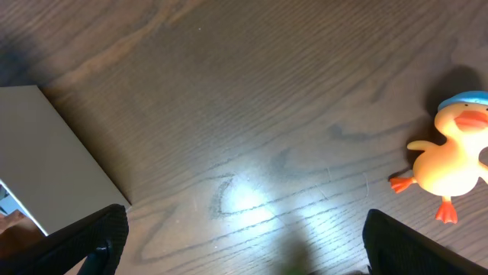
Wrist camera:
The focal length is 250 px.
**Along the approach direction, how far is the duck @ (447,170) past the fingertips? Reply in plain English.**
In the pointing direction, the distance still to close between the jaws and the duck @ (447,170) is 0.126 meters.

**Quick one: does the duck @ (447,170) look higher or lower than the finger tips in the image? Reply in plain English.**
The duck @ (447,170) is higher in the image.

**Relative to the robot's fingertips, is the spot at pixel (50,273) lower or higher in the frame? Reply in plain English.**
In the frame, the spot at pixel (50,273) appears lower than the robot's fingertips.

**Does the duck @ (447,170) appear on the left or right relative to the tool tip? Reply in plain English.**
With respect to the fingers, the duck @ (447,170) is located on the right.

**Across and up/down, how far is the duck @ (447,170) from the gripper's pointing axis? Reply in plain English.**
The alignment correction needed for the duck @ (447,170) in the gripper's frame is 0.193 meters right and 0.054 meters down.

